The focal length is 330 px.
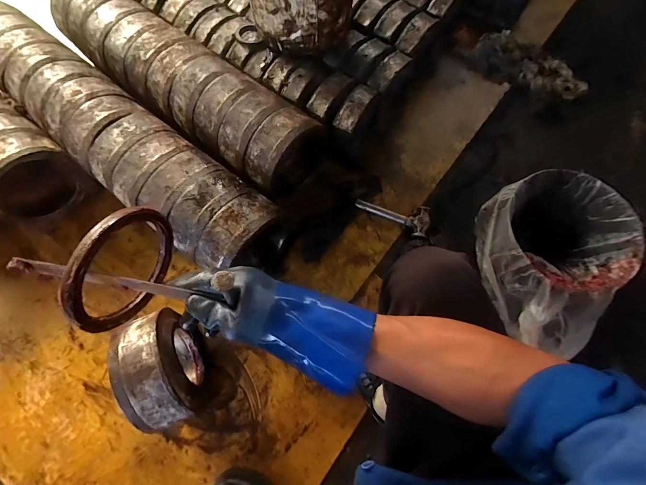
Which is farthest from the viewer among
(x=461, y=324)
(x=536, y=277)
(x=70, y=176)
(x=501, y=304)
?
(x=70, y=176)

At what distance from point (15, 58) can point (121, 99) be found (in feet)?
1.002

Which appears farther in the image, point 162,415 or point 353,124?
point 353,124

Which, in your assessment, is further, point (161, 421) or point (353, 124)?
point (353, 124)

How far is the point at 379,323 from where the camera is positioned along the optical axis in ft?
1.113

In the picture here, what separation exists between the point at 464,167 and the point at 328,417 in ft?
2.797

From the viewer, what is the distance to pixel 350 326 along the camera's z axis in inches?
13.32

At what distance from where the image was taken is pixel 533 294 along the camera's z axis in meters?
0.720

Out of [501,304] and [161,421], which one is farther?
[501,304]

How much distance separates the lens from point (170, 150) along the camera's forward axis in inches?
29.78

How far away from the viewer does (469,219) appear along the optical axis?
3.503 feet

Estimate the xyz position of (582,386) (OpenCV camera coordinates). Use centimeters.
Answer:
(21.6, 11.9, 27.3)

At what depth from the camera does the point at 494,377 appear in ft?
0.996

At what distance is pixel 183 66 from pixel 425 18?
27.03 inches

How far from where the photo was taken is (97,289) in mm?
857

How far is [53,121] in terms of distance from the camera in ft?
2.661

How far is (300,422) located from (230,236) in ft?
1.503

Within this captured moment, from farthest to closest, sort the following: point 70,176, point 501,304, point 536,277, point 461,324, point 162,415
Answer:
1. point 70,176
2. point 501,304
3. point 536,277
4. point 162,415
5. point 461,324

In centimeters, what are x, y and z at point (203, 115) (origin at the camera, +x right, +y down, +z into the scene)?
(-29.6, -31.5, 81.5)

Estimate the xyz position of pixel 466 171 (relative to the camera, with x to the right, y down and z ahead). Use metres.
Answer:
(0.470, -0.234, 1.077)

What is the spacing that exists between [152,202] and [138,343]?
307 millimetres

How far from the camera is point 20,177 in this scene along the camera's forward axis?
0.818m

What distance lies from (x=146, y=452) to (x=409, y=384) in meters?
0.702
